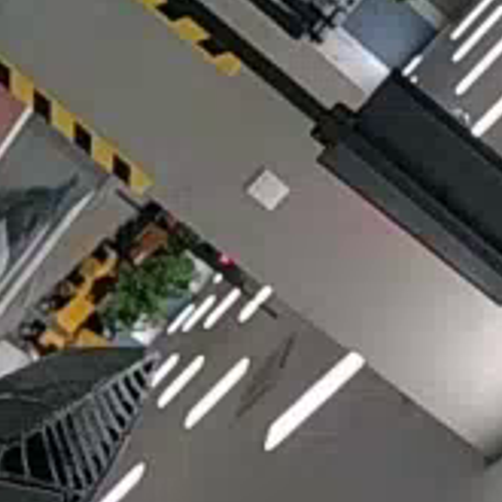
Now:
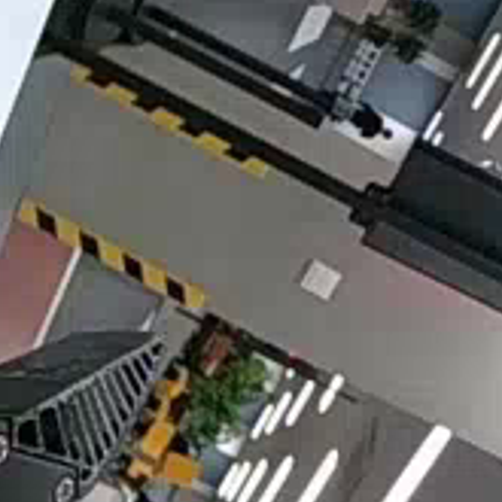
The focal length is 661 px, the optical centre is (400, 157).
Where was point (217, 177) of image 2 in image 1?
[185, 66]
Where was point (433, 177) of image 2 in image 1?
[402, 112]
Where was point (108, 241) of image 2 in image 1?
[61, 106]
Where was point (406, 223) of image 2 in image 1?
[365, 150]
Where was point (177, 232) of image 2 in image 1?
[135, 113]
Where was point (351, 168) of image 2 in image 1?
[322, 86]
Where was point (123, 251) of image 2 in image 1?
[75, 119]
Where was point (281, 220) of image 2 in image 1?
[242, 123]
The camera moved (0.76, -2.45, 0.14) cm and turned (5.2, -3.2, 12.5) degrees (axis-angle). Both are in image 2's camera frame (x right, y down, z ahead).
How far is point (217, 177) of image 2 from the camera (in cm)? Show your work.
Match in image 1: (185, 66)
Lens distortion: small
With the camera's turn undone = (185, 66) rotated by (-5.2, 3.2, -12.5) degrees = (218, 171)
Disparity in y = 171 − 177 = -6 px, too small to triangulate
Estimated depth ≈ 232.7 cm
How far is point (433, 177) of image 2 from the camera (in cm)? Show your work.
Match in image 1: (402, 112)
Lens distortion: small
With the camera's turn undone = (402, 112) rotated by (-5.2, 3.2, -12.5) degrees = (435, 168)
Disparity in y = 168 − 177 = -9 px, too small to triangulate
Estimated depth ≈ 170.7 cm
